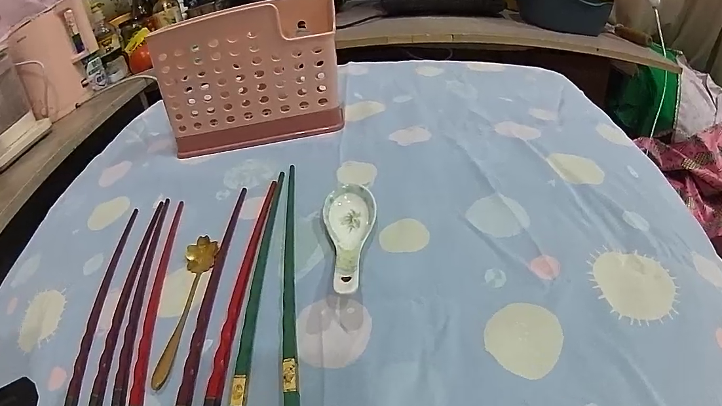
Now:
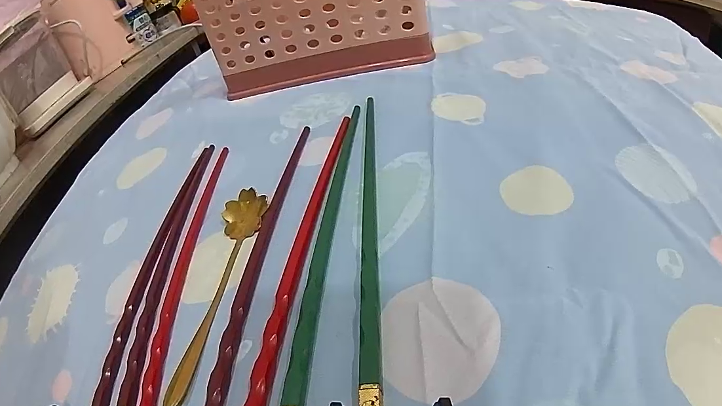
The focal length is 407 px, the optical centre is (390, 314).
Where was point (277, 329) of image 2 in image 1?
[230, 330]
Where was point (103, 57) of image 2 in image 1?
[59, 98]
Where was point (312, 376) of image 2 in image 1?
[253, 356]
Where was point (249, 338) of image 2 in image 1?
[210, 338]
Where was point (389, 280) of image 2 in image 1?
[302, 297]
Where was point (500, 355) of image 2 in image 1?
[370, 339]
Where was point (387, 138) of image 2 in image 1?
[302, 198]
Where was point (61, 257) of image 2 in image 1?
[44, 284]
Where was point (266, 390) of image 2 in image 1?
[225, 367]
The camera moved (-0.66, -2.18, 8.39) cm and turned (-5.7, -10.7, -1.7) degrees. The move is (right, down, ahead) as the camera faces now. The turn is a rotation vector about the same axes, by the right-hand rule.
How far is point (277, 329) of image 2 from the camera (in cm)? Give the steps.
Match in image 1: (230, 330)
Lens distortion: too large to triangulate
Depth ~ 15.0 cm
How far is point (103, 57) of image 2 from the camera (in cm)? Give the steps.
Match in image 1: (59, 98)
Lens distortion: too large to triangulate
Depth ~ 48.5 cm
